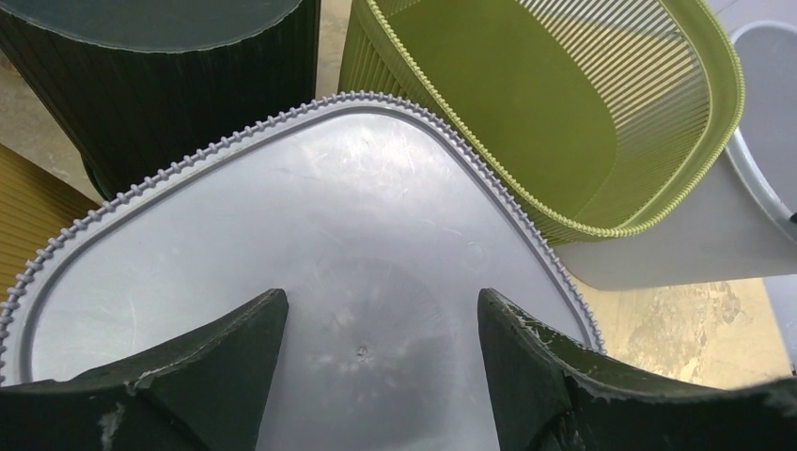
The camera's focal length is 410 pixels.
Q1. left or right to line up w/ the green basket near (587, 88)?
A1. right

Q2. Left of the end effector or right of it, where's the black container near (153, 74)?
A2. left

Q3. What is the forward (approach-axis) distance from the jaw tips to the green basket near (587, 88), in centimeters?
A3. 27.8 cm

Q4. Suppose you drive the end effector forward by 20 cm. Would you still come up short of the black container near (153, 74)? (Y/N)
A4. N

